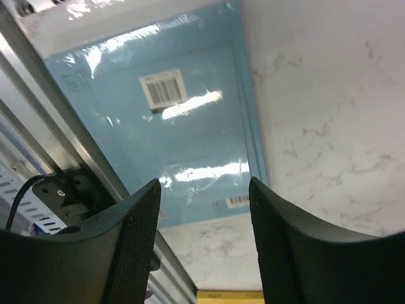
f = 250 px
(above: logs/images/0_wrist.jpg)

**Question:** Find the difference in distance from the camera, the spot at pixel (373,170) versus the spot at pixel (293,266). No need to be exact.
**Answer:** 20 centimetres

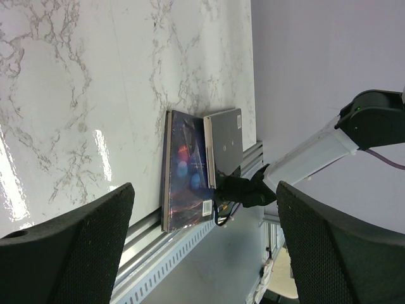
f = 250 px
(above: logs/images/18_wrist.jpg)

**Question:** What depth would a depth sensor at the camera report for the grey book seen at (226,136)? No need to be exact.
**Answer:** 57 centimetres

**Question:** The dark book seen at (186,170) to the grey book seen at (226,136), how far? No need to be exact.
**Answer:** 15 centimetres

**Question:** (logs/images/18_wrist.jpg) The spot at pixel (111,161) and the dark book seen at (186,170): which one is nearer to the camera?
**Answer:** The spot at pixel (111,161)

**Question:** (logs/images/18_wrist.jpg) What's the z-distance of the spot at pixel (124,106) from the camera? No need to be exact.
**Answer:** 37 centimetres

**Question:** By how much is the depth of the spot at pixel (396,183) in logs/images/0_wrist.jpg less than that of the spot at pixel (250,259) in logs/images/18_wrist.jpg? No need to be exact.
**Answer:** 58 centimetres

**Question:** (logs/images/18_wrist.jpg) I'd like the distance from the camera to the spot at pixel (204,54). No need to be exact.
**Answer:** 54 centimetres

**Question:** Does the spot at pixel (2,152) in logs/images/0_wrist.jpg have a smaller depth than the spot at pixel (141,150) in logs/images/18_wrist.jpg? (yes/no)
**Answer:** Yes

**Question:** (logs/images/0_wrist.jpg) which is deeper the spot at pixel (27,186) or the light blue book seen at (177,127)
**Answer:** The spot at pixel (27,186)

